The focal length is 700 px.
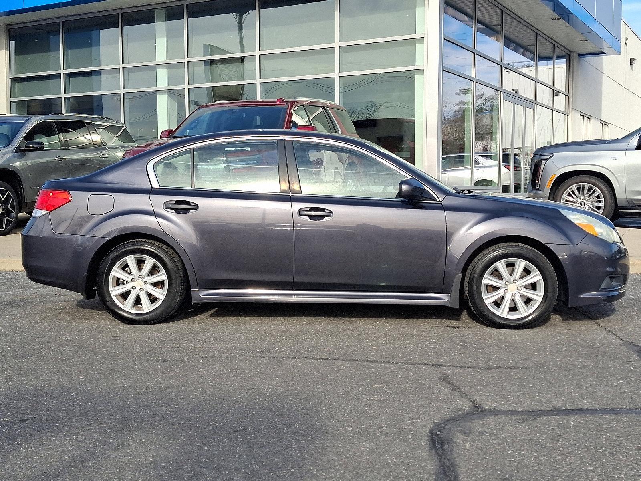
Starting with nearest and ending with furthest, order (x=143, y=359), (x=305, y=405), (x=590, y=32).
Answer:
(x=305, y=405) < (x=143, y=359) < (x=590, y=32)

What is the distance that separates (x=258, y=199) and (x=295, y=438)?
8.28 feet

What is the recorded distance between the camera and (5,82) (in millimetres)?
18141

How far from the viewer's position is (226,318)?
575 cm

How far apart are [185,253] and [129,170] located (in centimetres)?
86

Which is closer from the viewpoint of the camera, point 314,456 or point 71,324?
point 314,456

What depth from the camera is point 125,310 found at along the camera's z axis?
5.46m

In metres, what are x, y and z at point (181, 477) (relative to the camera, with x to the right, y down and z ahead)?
(-0.56, 0.96, 2.81)

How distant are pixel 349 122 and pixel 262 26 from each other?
219 inches

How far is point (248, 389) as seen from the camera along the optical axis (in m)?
3.91

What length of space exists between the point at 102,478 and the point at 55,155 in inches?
375

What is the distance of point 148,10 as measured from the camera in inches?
650

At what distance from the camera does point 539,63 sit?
20797 mm

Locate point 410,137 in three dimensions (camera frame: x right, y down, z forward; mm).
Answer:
(1794, -2057, 13875)

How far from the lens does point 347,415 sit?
348cm

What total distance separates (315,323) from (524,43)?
637 inches

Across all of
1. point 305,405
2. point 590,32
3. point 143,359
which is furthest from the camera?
point 590,32

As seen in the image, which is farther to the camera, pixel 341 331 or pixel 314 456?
pixel 341 331

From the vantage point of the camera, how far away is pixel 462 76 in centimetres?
1519

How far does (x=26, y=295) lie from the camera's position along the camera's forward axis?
6.88m

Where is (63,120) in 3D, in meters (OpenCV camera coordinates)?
(-4.35, -2.04, 11.79)

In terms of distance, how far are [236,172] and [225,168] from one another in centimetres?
10

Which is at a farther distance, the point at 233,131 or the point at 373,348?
the point at 233,131
